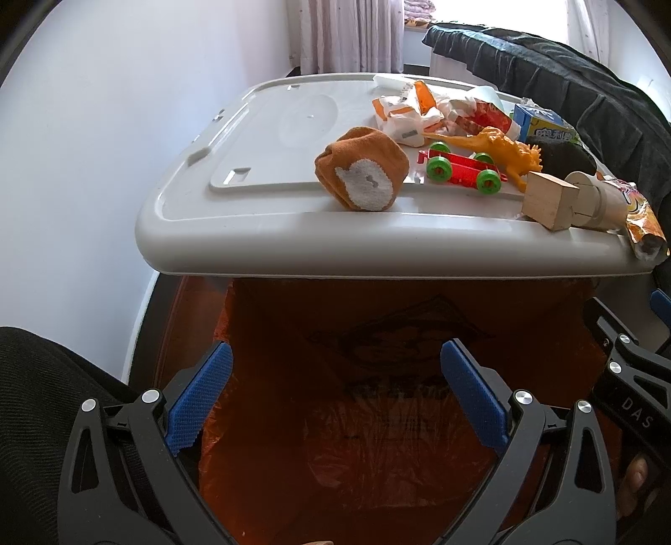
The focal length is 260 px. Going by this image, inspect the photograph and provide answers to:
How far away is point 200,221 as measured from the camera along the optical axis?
16.3 cm

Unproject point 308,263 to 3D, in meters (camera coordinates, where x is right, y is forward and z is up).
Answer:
(-0.018, 0.153, 0.006)

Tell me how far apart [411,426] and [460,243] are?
35.1 cm

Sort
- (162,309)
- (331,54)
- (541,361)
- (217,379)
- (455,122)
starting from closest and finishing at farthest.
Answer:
1. (217,379)
2. (455,122)
3. (541,361)
4. (162,309)
5. (331,54)

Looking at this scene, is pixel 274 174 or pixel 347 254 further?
pixel 274 174

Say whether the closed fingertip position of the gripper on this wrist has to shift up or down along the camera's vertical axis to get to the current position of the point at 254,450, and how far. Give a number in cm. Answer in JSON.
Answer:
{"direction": "down", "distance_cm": 11.8}

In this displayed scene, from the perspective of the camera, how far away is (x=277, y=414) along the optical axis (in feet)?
0.766

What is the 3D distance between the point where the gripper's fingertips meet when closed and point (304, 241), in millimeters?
61

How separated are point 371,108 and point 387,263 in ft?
0.809

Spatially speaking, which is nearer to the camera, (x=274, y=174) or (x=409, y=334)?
(x=274, y=174)

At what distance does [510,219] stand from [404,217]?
80 mm

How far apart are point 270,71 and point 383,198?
1493mm

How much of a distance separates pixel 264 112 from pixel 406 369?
415 mm

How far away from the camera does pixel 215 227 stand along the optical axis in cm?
15.7

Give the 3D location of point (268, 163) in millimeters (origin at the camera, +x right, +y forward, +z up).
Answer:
(-63, 210, 99)

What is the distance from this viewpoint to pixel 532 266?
141mm

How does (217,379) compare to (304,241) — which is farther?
(304,241)

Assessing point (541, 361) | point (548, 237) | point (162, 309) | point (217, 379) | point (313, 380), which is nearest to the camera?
point (217, 379)

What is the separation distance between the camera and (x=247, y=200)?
0.596ft

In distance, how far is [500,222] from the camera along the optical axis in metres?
0.148

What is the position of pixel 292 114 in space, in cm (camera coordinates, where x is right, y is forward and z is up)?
(-6.0, 28.2, 20.5)

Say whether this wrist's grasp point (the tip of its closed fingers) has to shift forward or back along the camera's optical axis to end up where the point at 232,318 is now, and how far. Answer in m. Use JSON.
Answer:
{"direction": "forward", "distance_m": 0.052}

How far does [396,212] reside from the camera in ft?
0.517

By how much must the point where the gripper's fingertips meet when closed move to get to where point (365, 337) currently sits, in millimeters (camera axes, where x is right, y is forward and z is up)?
(28, 128, -31)

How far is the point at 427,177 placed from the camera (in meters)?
0.183

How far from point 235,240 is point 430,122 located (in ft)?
0.636

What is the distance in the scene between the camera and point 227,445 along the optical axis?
0.141 m
